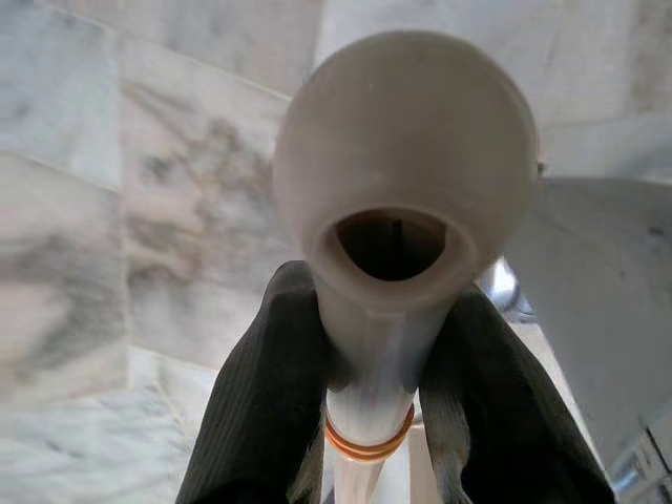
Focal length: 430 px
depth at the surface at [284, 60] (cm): 58.7
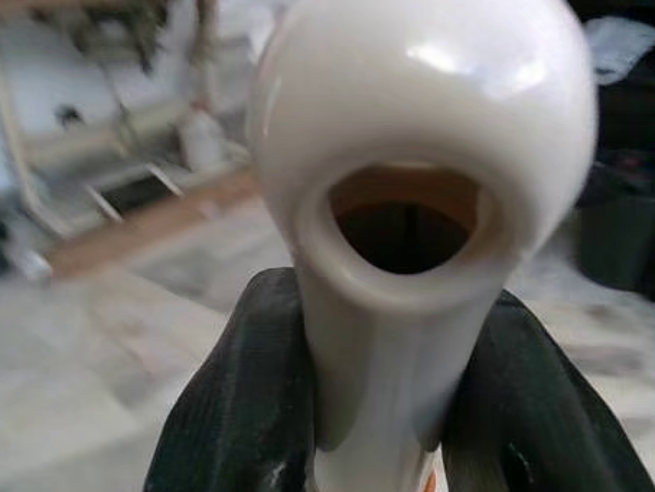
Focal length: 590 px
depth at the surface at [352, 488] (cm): 9.3
